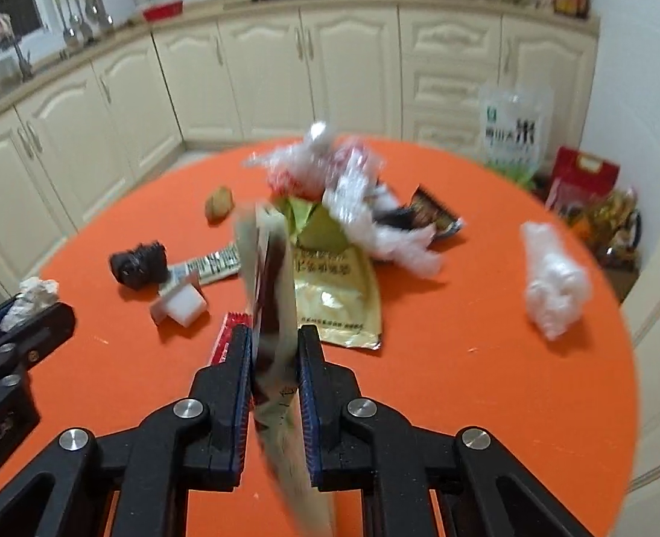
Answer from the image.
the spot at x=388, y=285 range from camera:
11.0 in
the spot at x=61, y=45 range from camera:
53.0 in
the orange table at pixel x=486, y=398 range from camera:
8.3 in
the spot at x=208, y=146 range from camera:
74.6 in
